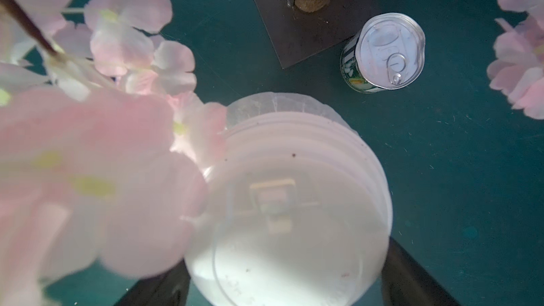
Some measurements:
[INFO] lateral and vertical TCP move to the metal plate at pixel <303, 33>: Right 3.0 centimetres, up 6.0 centimetres.
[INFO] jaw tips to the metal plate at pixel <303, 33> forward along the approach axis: 25.7 centimetres.
